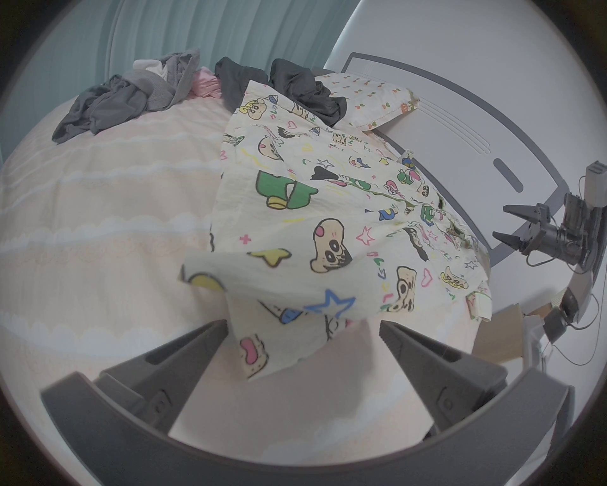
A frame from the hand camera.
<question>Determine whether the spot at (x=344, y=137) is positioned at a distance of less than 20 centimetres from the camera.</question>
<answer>No</answer>
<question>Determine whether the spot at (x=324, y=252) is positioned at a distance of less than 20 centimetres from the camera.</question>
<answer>Yes</answer>
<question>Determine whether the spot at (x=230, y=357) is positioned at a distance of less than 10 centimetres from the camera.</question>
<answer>Yes</answer>
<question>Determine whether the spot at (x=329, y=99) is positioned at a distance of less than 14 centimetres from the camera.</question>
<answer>No</answer>
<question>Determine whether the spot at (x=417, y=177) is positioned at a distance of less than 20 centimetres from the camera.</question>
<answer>No</answer>
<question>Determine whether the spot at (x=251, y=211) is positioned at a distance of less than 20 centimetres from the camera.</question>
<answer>Yes</answer>
